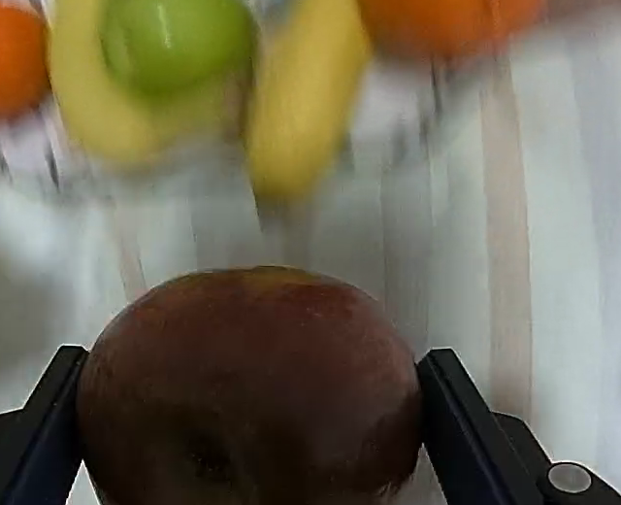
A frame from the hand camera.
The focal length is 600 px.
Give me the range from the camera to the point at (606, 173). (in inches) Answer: 6.7
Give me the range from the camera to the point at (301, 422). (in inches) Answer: 3.5
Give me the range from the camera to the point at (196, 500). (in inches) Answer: 3.5
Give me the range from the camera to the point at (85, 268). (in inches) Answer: 9.6
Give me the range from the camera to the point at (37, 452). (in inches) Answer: 3.3
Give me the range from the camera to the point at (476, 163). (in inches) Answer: 7.5
